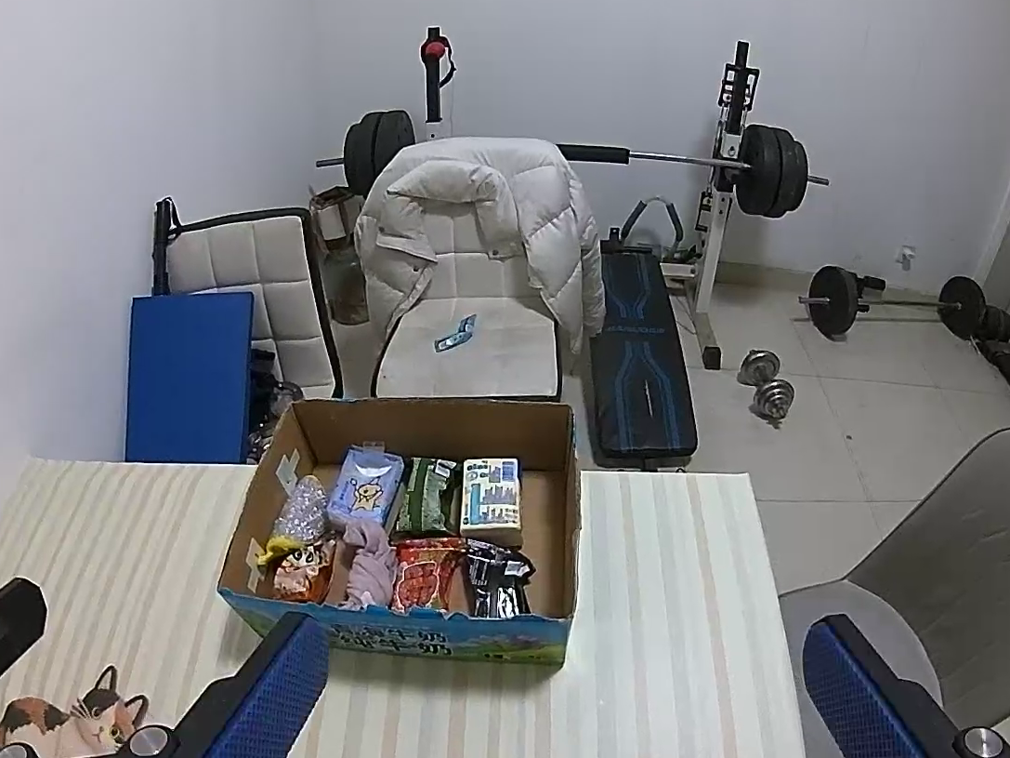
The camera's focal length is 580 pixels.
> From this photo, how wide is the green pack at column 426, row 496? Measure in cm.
About 6.0 centimeters, judging by the image.
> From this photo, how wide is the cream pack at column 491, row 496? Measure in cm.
About 6.0 centimeters, judging by the image.
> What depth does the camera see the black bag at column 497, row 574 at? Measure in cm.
It's about 53.2 centimeters away.
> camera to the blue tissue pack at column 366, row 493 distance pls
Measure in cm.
Estimated at 58.4 centimeters.
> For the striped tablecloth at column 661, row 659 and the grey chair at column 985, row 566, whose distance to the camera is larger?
Probably the grey chair.
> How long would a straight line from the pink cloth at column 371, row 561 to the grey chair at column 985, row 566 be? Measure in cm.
84.6 centimeters or so.
